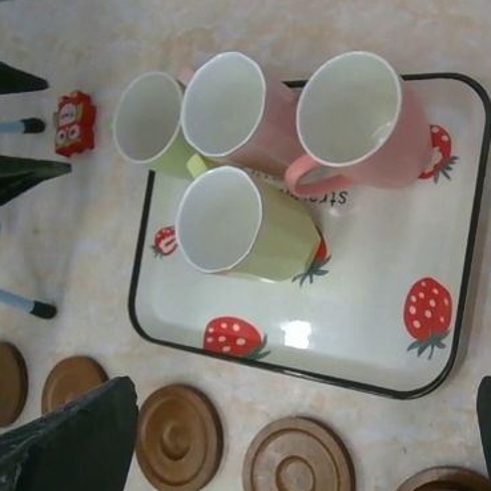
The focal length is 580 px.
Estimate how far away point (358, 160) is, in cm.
39.5
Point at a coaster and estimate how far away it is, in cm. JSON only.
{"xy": [296, 461], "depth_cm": 51.2}
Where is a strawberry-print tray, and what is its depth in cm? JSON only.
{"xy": [355, 327], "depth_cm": 50.0}
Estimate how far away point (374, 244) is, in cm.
49.8
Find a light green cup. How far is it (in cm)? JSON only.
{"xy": [245, 225], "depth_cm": 43.4}
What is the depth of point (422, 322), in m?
0.472
